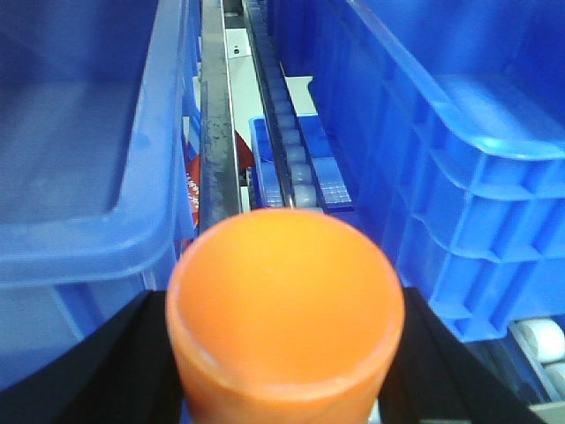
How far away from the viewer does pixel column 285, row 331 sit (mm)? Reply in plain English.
The distance between the lens and pixel column 285, row 331 is 76 millimetres.

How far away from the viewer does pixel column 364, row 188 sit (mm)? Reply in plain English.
The distance between the lens and pixel column 364, row 188 is 397 millimetres.

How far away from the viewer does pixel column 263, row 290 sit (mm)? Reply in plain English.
The distance between the lens and pixel column 263, row 290 is 82 millimetres.

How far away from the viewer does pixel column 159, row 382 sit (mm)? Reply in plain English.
The distance between the lens and pixel column 159, row 382 is 80 millimetres.

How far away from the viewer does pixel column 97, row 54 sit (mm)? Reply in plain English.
The distance between the lens and pixel column 97, row 54 is 561 millimetres.

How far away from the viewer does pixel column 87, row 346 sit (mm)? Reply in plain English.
The distance between the lens and pixel column 87, row 346 is 82 millimetres.

